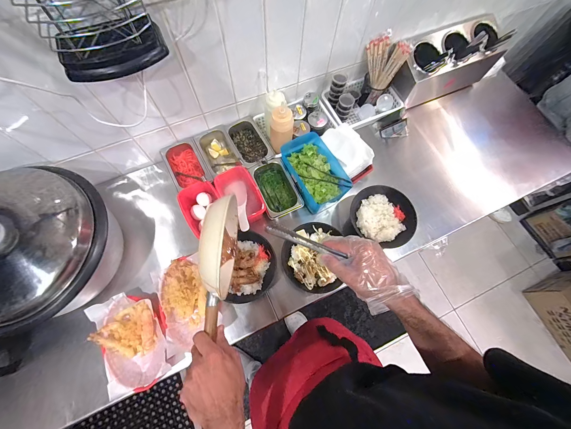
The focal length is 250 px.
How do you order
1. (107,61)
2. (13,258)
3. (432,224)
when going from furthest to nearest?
1. (432,224)
2. (13,258)
3. (107,61)

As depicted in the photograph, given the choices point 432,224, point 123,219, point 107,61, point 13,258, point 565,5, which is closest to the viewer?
point 107,61

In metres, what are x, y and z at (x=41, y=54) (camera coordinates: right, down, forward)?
(-0.440, -0.289, 0.445)

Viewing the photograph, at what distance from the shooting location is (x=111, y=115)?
0.597 metres

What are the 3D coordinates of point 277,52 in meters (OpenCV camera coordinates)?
(-0.021, -0.423, 0.648)

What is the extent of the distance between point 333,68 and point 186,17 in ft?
1.512

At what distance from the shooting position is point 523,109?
954 mm

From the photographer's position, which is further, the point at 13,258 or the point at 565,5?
the point at 565,5

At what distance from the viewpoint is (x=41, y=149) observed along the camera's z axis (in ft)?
2.000

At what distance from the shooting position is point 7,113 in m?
0.505

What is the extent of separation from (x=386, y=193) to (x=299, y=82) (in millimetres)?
440

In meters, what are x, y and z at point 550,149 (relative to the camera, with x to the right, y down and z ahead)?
(0.933, -0.228, 0.871)

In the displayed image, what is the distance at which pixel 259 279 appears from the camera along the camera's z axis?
642 mm

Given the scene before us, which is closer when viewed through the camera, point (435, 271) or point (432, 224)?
point (435, 271)

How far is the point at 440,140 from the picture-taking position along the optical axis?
6.929ft

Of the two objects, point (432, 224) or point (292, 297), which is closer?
point (292, 297)

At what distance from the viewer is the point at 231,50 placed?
0.590 m

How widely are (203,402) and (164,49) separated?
585 mm

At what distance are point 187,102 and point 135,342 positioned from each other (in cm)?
62.8

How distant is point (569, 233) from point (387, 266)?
1793 mm

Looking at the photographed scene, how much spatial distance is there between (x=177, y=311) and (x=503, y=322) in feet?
6.178

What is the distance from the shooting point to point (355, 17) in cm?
65.1

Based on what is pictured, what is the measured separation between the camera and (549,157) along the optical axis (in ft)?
2.825
